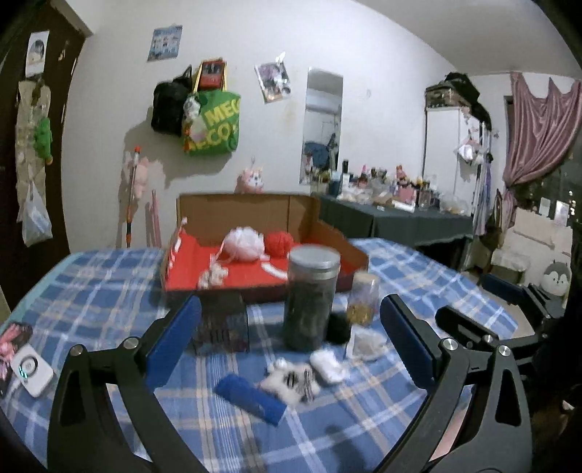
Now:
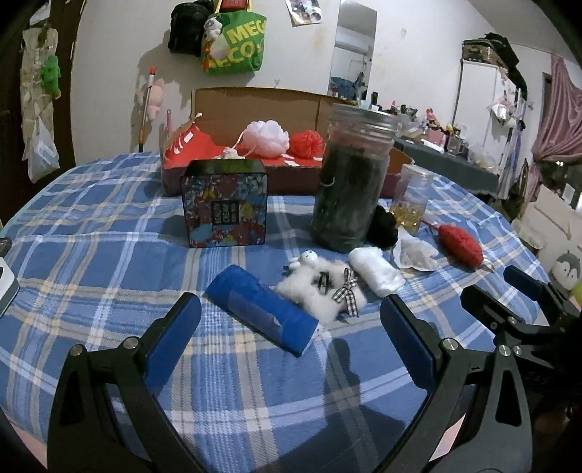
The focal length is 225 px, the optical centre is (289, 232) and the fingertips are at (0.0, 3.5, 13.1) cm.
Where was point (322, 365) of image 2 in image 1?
[291, 429]
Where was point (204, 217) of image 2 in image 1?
[205, 339]
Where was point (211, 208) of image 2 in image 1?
[209, 334]
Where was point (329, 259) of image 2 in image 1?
[294, 363]
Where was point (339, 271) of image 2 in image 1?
[301, 371]
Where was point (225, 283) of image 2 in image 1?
[226, 385]
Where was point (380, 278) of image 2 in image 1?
[330, 374]
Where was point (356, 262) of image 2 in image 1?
[314, 362]
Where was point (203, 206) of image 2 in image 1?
[204, 333]
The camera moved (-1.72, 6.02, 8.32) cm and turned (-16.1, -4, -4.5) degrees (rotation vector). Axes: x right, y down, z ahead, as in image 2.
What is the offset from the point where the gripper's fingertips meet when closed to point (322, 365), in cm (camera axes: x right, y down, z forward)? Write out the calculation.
Same point in image 1: (291, 429)
Lens distortion: too large to triangulate
Estimated depth ≈ 11.2 cm
Right of the camera ≈ 1.9 cm
Down from the camera ≈ 7.6 cm
From the fingertips = (right, down, depth) - fingertips = (1.9, 7.6, 11.2) - (0.0, 3.5, 13.1) = (1.9, 4.1, -1.9) cm
Between the fingers? no
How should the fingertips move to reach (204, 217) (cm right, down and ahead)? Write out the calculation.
Same point in image 1: (205, 339)
Lens distortion: too large to triangulate
Estimated depth ≈ 17.3 cm
Right of the camera ≈ -6.9 cm
Down from the camera ≈ -1.2 cm
From the fingertips = (right, down, depth) - fingertips = (-6.9, -1.2, 17.3) - (0.0, 3.5, 13.1) = (-6.9, -4.7, 4.2) cm
Between the fingers? no
